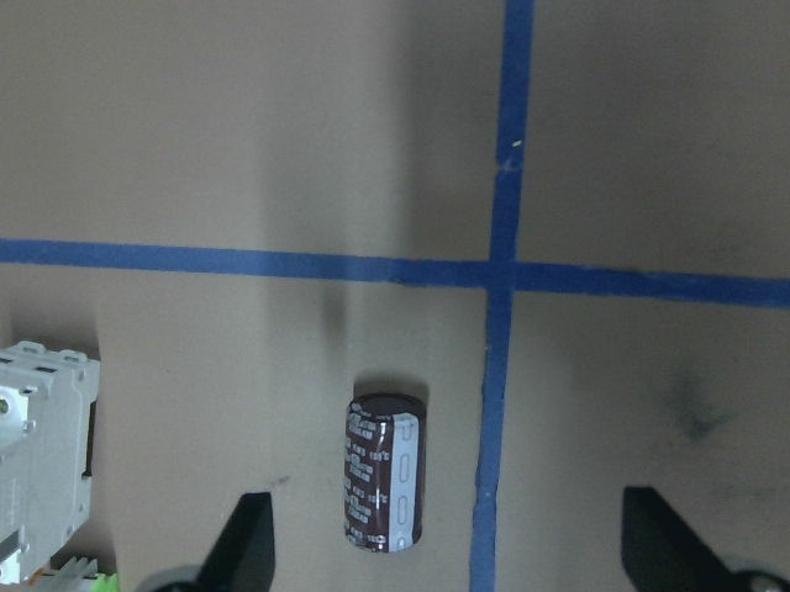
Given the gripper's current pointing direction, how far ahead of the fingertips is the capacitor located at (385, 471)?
about 3.7cm
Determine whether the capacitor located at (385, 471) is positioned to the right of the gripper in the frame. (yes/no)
no
